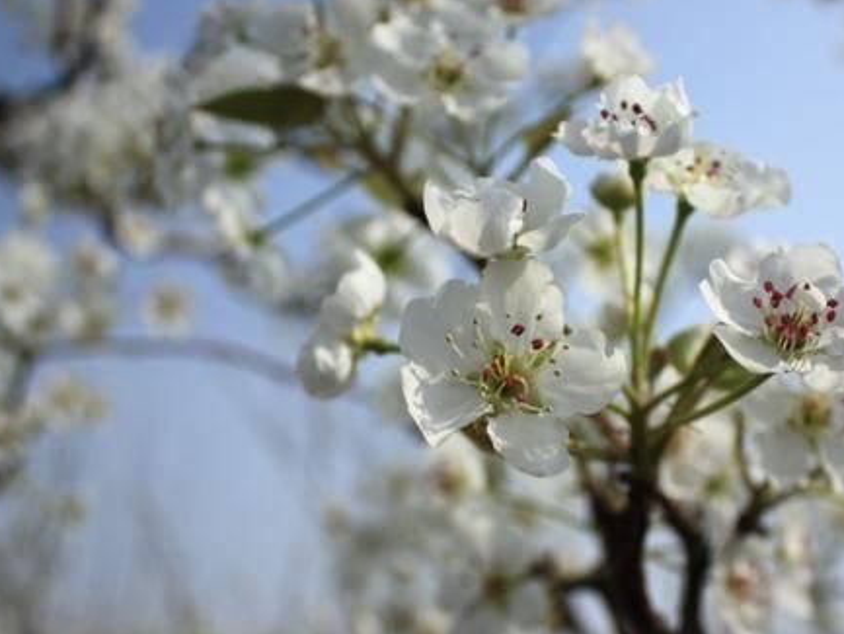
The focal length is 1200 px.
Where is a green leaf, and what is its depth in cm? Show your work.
Location: (269, 106)
Edge pixels: (197, 106), (324, 108)
Size in the image = √((324 - 197)² + (108 - 106)²) = 127 px
True size ≈ 2.5 cm
Distance from the camera = focal length · true size / size in the image = 1200 · 2.5 / 127 = 23.6 cm
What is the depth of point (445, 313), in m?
0.176
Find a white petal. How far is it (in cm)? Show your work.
Location: (476, 217)
Edge pixels: (425, 205), (521, 227)
Size in the image = √((521 - 425)² + (227 - 205)²) = 98 px
True size ≈ 1.4 cm
Distance from the camera = focal length · true size / size in the image = 1200 · 1.4 / 98 = 17.1 cm
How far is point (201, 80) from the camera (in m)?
0.242
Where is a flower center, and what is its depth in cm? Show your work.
Location: (794, 318)
Edge pixels: (763, 293), (821, 340)
Size in the image = √((821 - 763)² + (340 - 293)²) = 75 px
True size ≈ 1.1 cm
Distance from the camera = focal length · true size / size in the image = 1200 · 1.1 / 75 = 17.6 cm
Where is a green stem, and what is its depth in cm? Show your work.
Location: (638, 272)
Edge pixels: (638, 160), (638, 393)
Size in the image = 393 - 160 = 233 px
True size ≈ 3.7 cm
Distance from the camera = focal length · true size / size in the image = 1200 · 3.7 / 233 = 19.1 cm
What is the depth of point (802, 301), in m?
0.179
